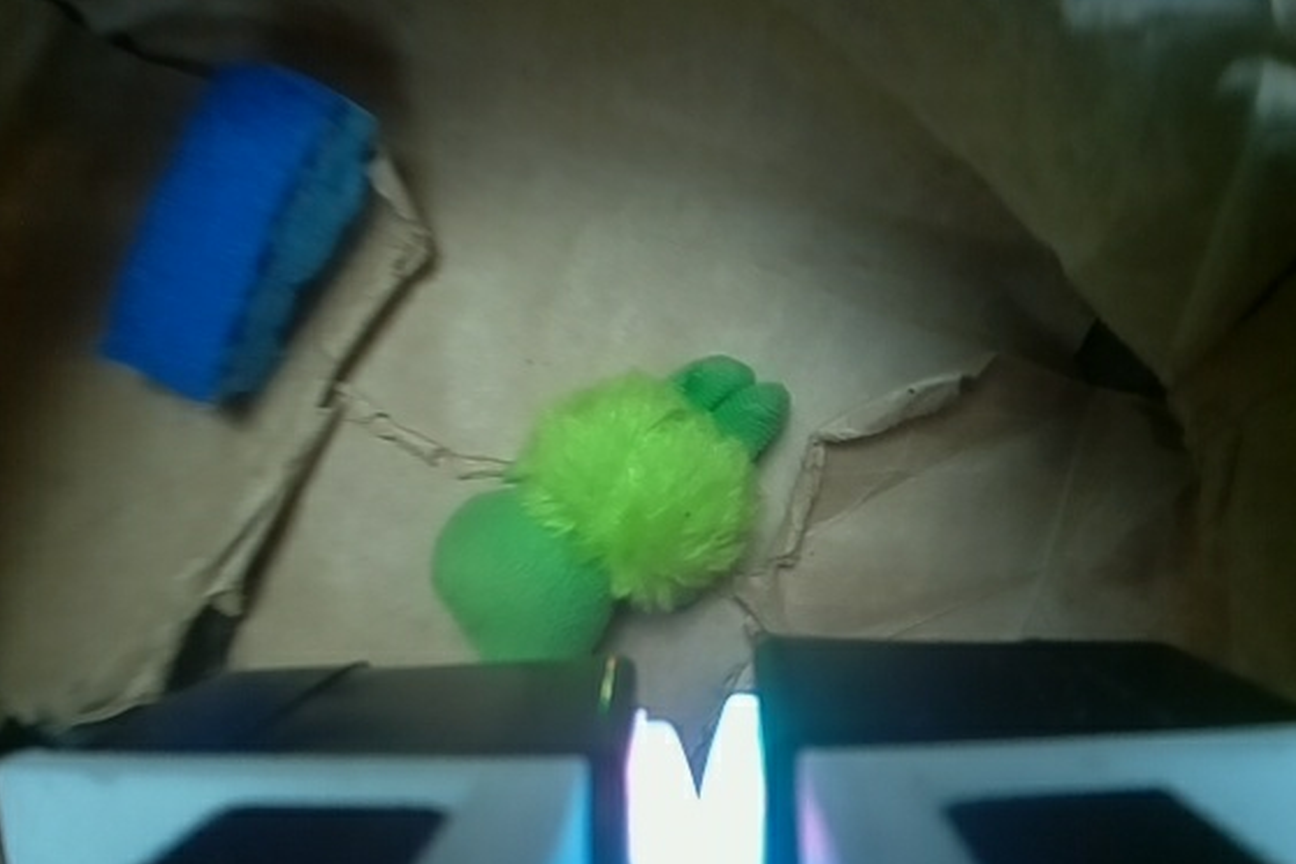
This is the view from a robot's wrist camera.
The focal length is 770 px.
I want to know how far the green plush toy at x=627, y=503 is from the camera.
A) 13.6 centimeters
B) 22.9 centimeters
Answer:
A
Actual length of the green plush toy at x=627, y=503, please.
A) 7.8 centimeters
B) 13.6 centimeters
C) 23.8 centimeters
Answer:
A
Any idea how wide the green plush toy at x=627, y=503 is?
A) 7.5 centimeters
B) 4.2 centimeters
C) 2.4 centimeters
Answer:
B
